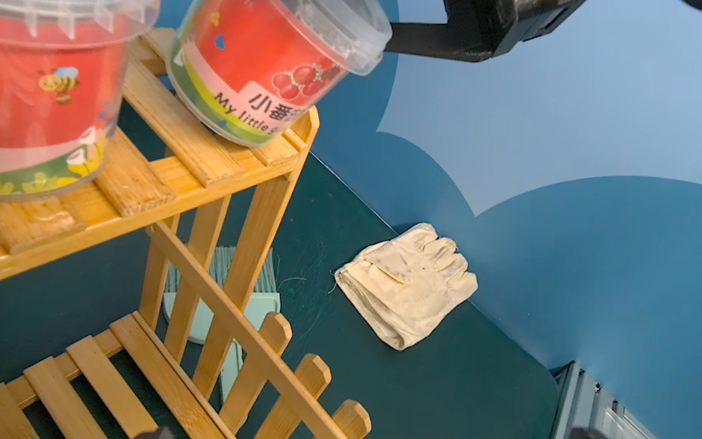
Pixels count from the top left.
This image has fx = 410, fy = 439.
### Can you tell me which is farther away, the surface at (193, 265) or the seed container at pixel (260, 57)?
It would be the surface at (193, 265).

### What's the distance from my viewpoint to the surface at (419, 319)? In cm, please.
52.4 cm, roughly.

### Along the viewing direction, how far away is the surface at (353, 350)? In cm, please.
Maybe 47.1 cm.

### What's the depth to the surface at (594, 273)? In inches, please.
21.6 in from the camera.

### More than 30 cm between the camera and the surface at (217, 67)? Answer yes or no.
no

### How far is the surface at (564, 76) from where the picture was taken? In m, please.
It's roughly 0.488 m from the lens.

